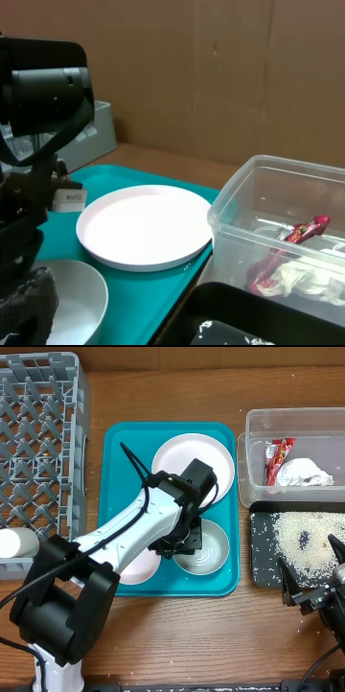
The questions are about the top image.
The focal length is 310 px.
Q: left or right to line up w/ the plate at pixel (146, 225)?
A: Confirmed: left.
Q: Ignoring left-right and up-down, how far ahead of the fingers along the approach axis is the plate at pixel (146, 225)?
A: 0.287 metres along the approach axis.
